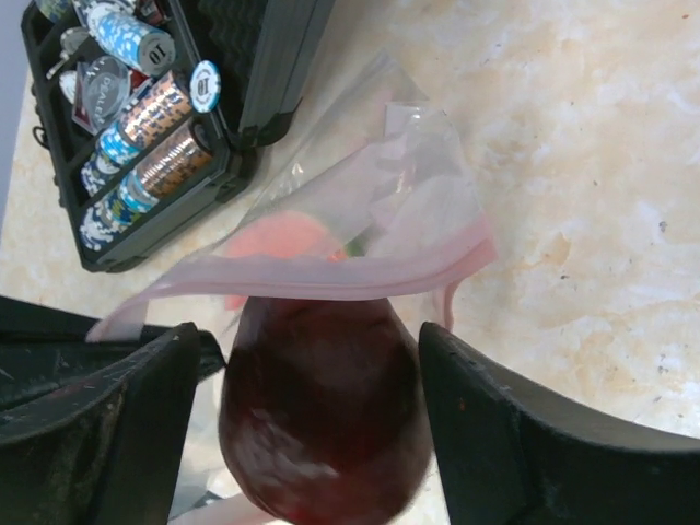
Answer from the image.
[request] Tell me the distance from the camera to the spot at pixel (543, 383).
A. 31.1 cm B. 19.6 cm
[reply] A
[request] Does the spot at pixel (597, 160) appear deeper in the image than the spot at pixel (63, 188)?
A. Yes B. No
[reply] B
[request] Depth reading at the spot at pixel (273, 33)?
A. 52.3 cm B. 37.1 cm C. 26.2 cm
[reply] C
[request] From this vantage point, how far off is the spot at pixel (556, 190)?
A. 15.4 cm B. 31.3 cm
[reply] B
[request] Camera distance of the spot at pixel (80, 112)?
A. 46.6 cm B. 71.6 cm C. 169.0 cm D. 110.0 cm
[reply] A
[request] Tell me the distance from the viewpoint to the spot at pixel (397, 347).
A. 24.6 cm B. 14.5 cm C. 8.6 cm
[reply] B
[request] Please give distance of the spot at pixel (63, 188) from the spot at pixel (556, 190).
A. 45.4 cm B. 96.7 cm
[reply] A
